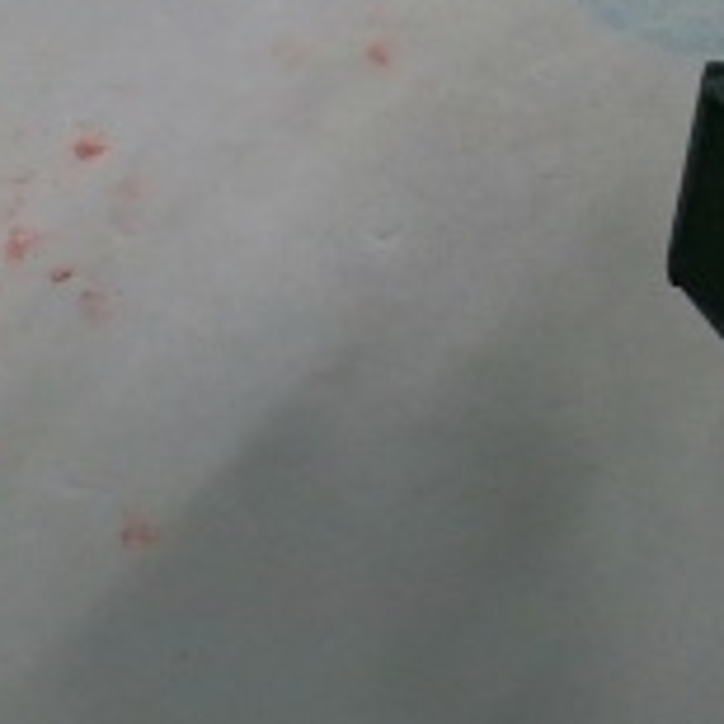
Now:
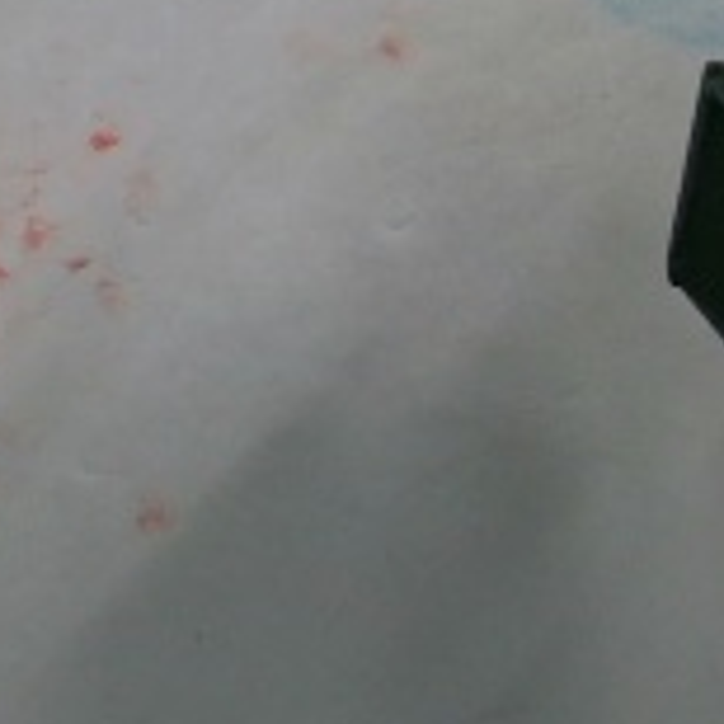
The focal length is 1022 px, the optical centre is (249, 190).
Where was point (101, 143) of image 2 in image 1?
[86, 152]
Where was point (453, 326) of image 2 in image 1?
[442, 338]
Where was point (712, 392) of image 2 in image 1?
[704, 405]
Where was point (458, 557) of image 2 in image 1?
[447, 574]
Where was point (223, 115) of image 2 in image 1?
[209, 123]
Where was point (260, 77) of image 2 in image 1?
[247, 84]
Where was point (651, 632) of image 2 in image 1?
[643, 650]
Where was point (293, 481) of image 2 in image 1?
[280, 497]
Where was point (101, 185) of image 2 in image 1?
[85, 195]
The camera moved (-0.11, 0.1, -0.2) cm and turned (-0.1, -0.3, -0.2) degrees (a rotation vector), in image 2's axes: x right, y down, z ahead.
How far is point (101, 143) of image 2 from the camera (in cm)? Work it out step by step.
Match in image 1: (86, 152)
Lens distortion: small
With the camera's turn undone = (86, 152) rotated by (0.1, 0.3, 0.2) degrees = (92, 150)
Disparity in x = 92 - 101 = -9 px, too small to triangulate
Estimated depth ≈ 15.6 cm
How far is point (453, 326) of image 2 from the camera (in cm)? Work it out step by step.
Match in image 1: (442, 338)
Lens distortion: small
With the camera's turn undone = (442, 338) rotated by (0.1, 0.3, 0.2) degrees = (447, 337)
Disparity in y = 337 - 326 = 11 px
Pixels from centre = 337 - 190 = 147 px
Depth = (focal length · move down - pixels from centre · move ahead) / disparity = (1022 · 0.1 - 147 · (-0.2)) / 11 = (102.2 - (-29.4)) / 11 = 131.6 / 11 = 12.0 cm
